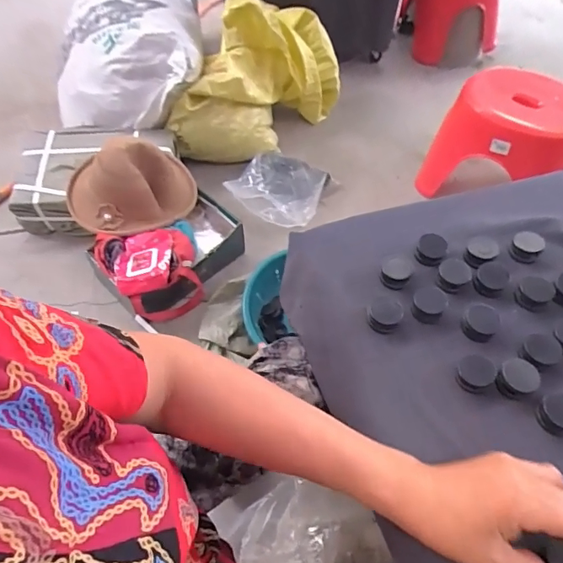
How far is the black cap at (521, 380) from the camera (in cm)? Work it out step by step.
Edges: (496, 379), (541, 379)
True size ≈ 4.1 cm
Size in pixels = 541 - 496 = 45 px
Focal length ≈ 470 px
Depth = focal length · true size / size in pixels = 470 · 4.1 / 45 = 42.8 cm
